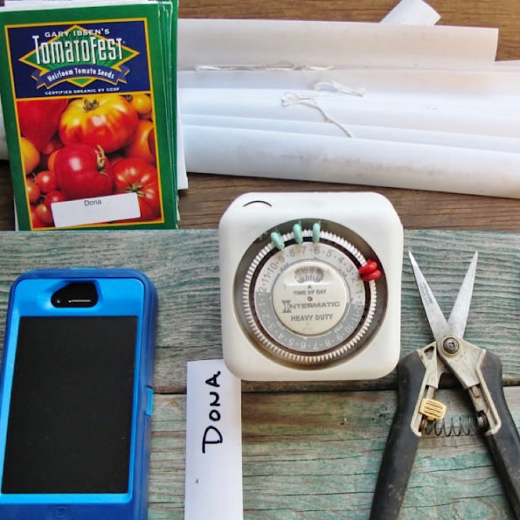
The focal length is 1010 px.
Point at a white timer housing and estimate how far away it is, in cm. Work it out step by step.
Pixel: (310, 285)
Edges: (308, 192), (310, 379)
Apparent span = sqrt((310 - 308)^2 + (379 - 192)^2) = 187 px
Physical span ≈ 8.4 cm
Depth = focal length * physical span / apparent span = 1010 * 8.4 / 187 = 45.4 cm
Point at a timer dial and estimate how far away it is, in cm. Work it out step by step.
Pixel: (308, 296)
Edges: (243, 260), (370, 333)
Apparent span = sqrt((370 - 243)^2 + (333 - 260)^2) = 146 px
Physical span ≈ 6.6 cm
Depth = focal length * physical span / apparent span = 1010 * 6.6 / 146 = 45.7 cm
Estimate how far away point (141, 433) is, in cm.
46.8
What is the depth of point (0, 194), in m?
0.532
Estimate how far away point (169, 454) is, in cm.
48.1
